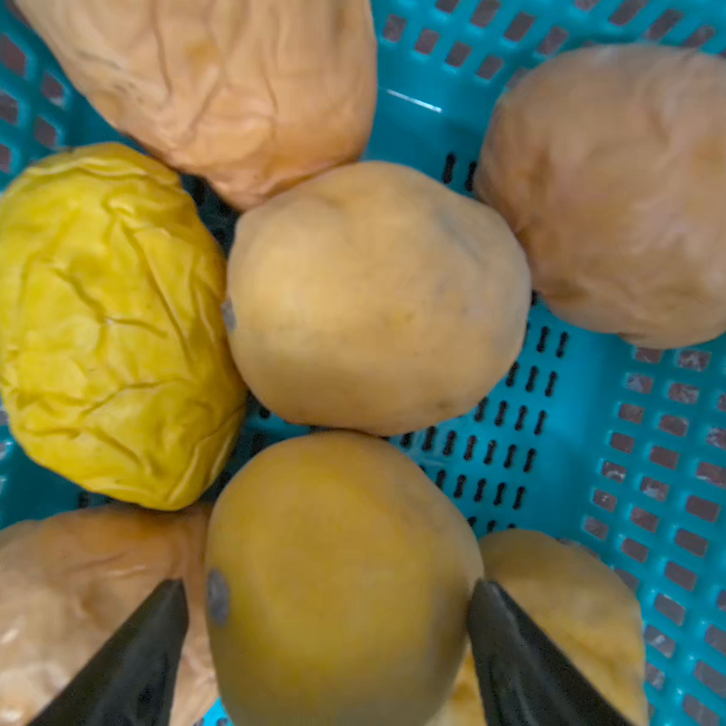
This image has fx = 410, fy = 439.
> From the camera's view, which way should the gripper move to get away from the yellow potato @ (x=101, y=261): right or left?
right
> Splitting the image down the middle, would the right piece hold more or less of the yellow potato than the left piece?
less
